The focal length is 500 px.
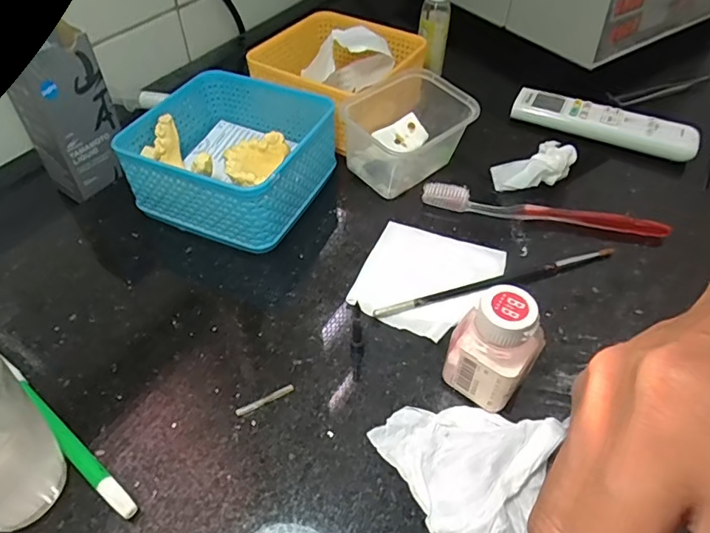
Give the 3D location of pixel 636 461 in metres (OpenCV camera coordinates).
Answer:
(0.064, 0.044, 0.114)

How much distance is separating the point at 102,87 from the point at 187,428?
269 mm

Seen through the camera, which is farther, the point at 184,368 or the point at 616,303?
the point at 616,303

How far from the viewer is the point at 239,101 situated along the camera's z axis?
44.0 centimetres

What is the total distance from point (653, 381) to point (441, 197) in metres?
0.300

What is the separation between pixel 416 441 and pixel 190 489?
0.403 feet

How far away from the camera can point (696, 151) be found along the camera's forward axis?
1.559ft

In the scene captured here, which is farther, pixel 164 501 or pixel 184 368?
pixel 184 368

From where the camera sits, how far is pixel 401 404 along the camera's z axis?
29.7cm

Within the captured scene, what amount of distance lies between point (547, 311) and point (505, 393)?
0.092 metres

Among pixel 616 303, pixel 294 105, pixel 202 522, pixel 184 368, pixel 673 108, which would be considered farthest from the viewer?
pixel 673 108

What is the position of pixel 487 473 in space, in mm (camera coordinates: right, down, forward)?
(69, 107, 261)

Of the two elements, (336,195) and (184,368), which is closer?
(184,368)

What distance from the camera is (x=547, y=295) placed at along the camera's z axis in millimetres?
351

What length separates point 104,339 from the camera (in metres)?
0.324

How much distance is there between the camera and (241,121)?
453 millimetres

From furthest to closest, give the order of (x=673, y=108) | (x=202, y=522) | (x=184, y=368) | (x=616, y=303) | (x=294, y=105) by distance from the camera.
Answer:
(x=673, y=108), (x=294, y=105), (x=616, y=303), (x=184, y=368), (x=202, y=522)

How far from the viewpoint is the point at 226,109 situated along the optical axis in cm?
44.9

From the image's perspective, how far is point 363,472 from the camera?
270mm

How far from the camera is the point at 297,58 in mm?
562

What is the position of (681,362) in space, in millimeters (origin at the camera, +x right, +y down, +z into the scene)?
(76, 22, 117)

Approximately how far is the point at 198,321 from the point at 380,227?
6.02 inches

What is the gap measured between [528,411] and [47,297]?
0.325 m
